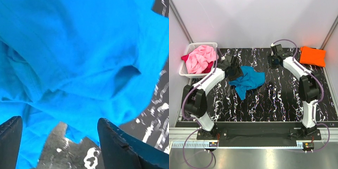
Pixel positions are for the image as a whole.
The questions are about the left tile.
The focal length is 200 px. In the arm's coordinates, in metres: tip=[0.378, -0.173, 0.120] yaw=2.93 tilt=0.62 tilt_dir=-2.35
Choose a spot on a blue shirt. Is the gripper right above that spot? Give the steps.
Blue shirt: pixel (62, 35)
Where the gripper would land: (40, 96)
Offset right in the picture ≈ 0.011 m
Offset up in the picture ≈ 0.058 m
Picture right, in the arm's axes = (cos(yaw), sin(yaw)) = (cos(2.93), sin(2.93)) = (-0.978, 0.210)
Picture up, in the arm's axes = (-sin(yaw), cos(yaw)) = (-0.210, -0.978)
Move = offset right * picture right + offset up * picture up = 0.011 * (-0.978, 0.210) + 0.058 * (-0.210, -0.978) = (-0.023, -0.054) m
Target = tip + move = (0.378, -0.173) + (-0.023, -0.054) = (0.355, -0.227) m
Distance to move = sqrt((-0.023)^2 + (-0.054)^2) = 0.059 m
Lined up (within 0.02 m)? 0.059 >= 0.02, so no
